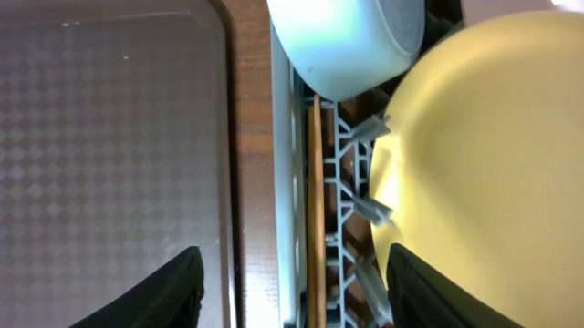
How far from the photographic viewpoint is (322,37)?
0.147m

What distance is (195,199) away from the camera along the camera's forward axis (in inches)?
10.25

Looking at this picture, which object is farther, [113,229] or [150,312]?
[113,229]

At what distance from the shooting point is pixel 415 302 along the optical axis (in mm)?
74

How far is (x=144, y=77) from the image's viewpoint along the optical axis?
26.4 centimetres

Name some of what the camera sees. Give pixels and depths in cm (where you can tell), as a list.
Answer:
- smooth round yellow plate (483, 164)
- light-blue bowl (347, 41): 14.7 cm
- thin wooden chopstick (318, 210): 22.7 cm

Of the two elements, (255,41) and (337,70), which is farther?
(255,41)

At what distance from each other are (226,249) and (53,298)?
0.549 ft

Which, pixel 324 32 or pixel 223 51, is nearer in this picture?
pixel 324 32

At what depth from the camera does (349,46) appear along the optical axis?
0.149m

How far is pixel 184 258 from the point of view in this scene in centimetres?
8.3

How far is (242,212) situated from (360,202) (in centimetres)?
10.6

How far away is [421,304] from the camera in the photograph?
2.81 inches

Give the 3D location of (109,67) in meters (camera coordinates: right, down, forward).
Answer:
(-0.164, -0.086, 0.267)

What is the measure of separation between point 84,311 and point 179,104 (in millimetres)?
206

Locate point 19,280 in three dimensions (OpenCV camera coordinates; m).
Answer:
(-0.247, 0.108, 0.269)

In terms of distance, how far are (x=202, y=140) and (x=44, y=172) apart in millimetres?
151

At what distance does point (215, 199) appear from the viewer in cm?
25.9
